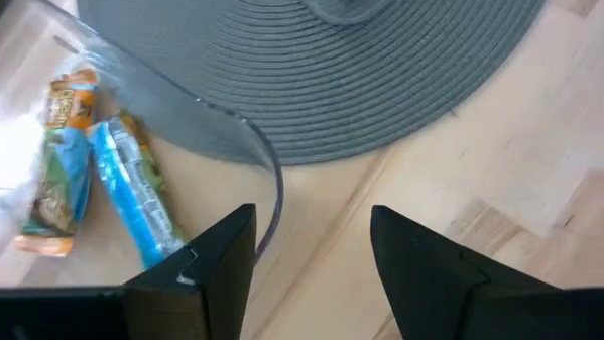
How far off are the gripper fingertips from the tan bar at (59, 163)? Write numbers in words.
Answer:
Twenty centimetres
